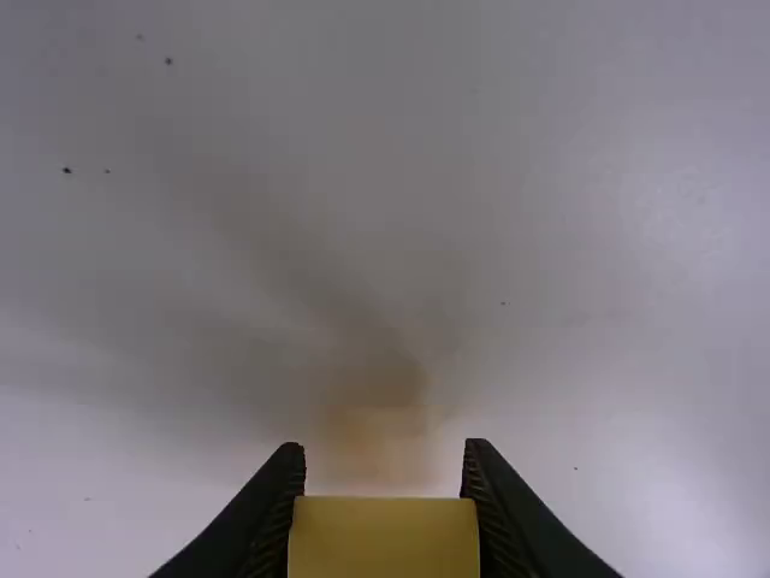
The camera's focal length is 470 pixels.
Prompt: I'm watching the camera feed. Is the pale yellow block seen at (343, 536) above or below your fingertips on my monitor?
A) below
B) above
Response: A) below

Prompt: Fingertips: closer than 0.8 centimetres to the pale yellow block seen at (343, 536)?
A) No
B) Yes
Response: A) No

